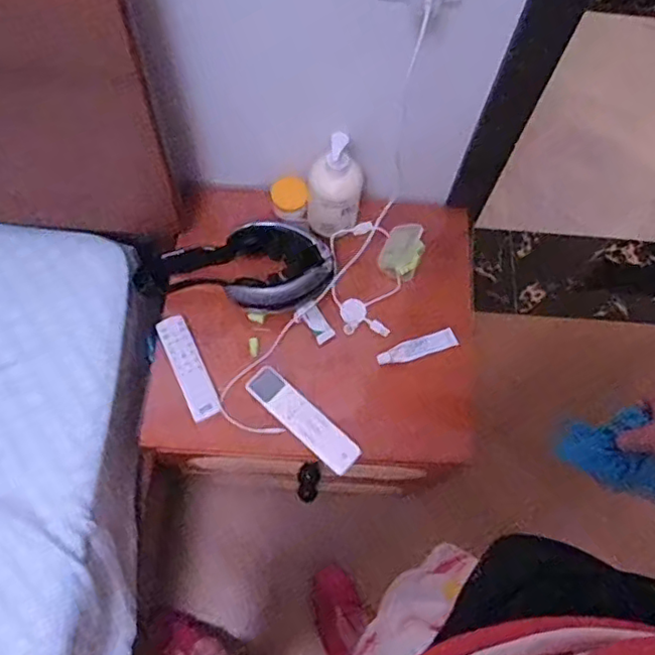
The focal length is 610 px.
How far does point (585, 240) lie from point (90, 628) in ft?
3.905

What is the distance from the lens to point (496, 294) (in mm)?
1354

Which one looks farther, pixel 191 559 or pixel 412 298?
pixel 191 559

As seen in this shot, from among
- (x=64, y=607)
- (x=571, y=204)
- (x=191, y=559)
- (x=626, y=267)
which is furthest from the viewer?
(x=571, y=204)

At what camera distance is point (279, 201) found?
2.946 ft

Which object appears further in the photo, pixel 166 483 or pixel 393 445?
pixel 166 483

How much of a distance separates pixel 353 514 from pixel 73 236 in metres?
0.710

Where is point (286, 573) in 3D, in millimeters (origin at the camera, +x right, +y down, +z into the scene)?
(-75, 462, 1177)

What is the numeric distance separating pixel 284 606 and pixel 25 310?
0.709 metres

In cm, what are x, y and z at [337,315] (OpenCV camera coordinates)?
(1.4, -1.7, 85.7)

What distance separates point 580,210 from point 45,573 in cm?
133.8

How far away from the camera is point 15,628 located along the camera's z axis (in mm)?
733

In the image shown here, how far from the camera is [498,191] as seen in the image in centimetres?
137.3

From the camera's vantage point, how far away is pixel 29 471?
784 millimetres

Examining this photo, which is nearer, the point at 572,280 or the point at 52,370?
the point at 52,370

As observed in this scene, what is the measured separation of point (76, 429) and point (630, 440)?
0.655 meters

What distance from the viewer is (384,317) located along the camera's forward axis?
0.858 m

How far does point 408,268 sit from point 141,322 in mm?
384

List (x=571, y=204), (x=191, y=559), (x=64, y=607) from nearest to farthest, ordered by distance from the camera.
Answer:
1. (x=64, y=607)
2. (x=191, y=559)
3. (x=571, y=204)

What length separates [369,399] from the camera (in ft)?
2.750

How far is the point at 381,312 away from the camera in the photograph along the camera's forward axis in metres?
0.859

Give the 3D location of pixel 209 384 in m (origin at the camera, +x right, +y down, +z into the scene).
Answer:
(-0.155, 0.074, 0.817)

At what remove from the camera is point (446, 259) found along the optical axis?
35.37 inches
